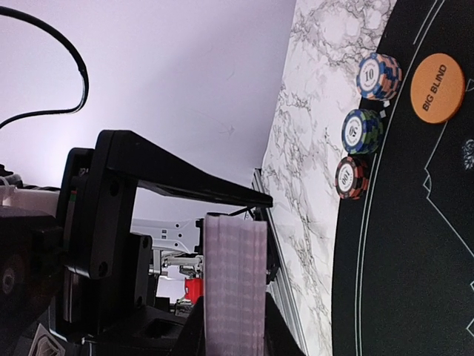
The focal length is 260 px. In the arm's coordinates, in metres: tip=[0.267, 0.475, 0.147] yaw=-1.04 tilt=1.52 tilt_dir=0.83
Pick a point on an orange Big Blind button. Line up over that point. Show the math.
Orange Big Blind button: at (438, 83)
Spot straight below the gripper: (441, 285)
Gap right in the image ≈ 0.085 m
Gap up in the image ≈ 0.096 m
Image right, in the arm's axes = (cos(yaw), sin(yaw)) = (cos(-1.04), sin(-1.04)) = (0.506, -0.862)
Image up, in the arm's axes = (-sin(yaw), cos(yaw)) = (0.862, 0.506)
Move = gap right × image right + gap up × image up = 0.085 × (0.506, -0.862) + 0.096 × (0.862, 0.506) = (0.126, -0.025) m
Target = tip + move = (0.267, 0.475) + (0.126, -0.025) = (0.393, 0.450) m
Length of the move = √(0.126² + (-0.025)²) = 0.128 m
Lined up before the move (within 0.02 m)? 0.128 ≥ 0.02, so no
